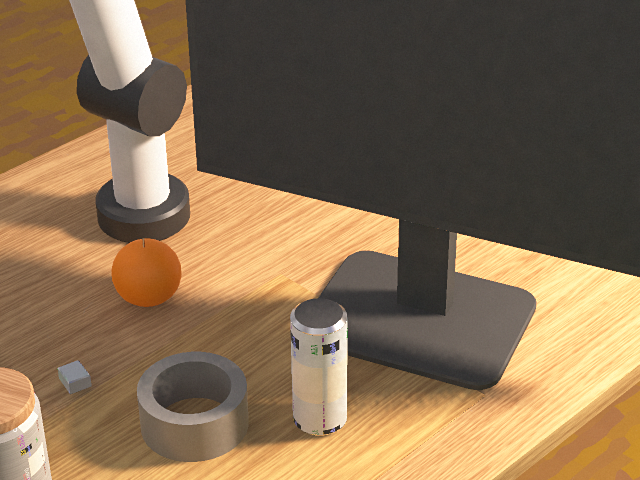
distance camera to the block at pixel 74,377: 1.51 m.
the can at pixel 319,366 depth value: 1.40 m.
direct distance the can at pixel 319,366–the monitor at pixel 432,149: 0.24 m.
